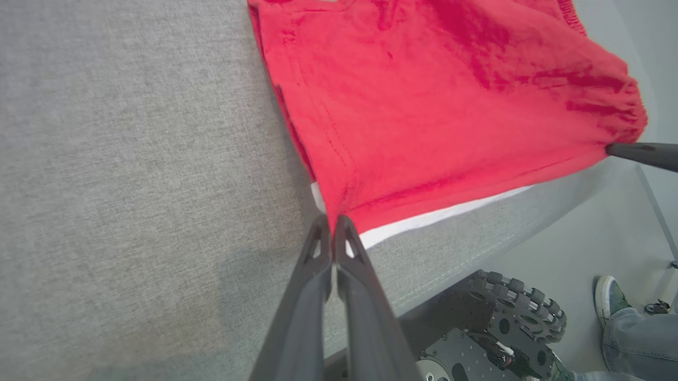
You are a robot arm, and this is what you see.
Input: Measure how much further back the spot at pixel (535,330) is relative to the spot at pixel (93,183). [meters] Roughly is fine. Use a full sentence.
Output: The camera's distance to the spot at pixel (535,330) is greater than its distance to the spot at pixel (93,183) by 0.36 m.
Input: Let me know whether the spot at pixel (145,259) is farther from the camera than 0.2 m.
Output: no
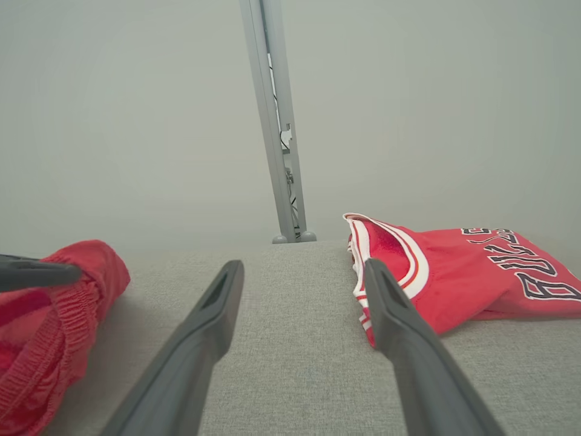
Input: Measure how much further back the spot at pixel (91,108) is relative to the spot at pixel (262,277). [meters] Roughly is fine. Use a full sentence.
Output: The camera's distance to the spot at pixel (91,108) is greater than its distance to the spot at pixel (262,277) by 0.29 m.
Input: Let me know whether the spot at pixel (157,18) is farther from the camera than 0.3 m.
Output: yes
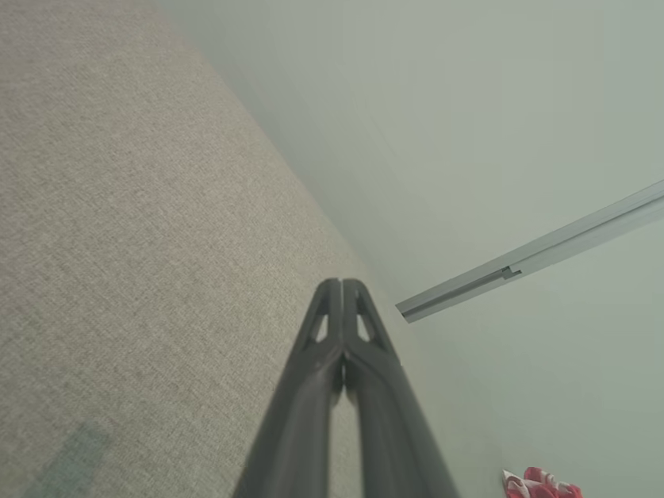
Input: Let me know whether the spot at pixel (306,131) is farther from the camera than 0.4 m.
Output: yes
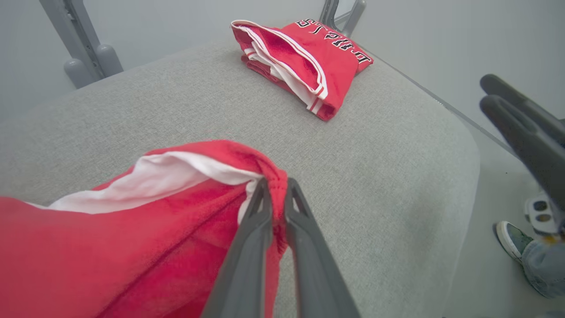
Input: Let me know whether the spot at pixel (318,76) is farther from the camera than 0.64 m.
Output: no
